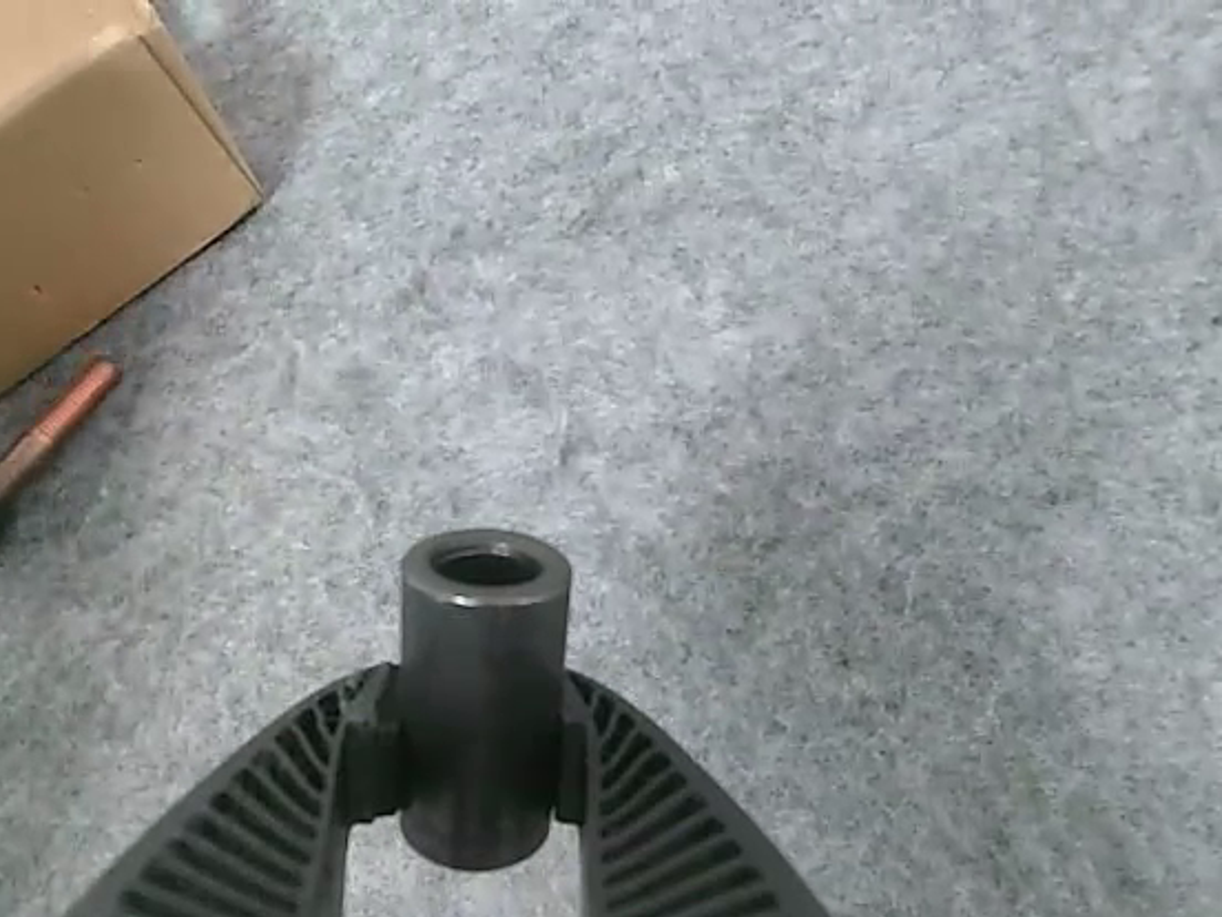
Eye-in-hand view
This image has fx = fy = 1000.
| the black sleeve located at <483, 665> depth value (millimetres) | 118 |
| depth of the box located at <5, 244> (millimetres) | 270 |
| the black sleeve located at <483, 665> physical width (millimetres) | 21 |
| the black sleeve located at <483, 665> long side (millimetres) | 43 |
| camera-to-bolt located at <49, 428> distance (millimetres) | 287 |
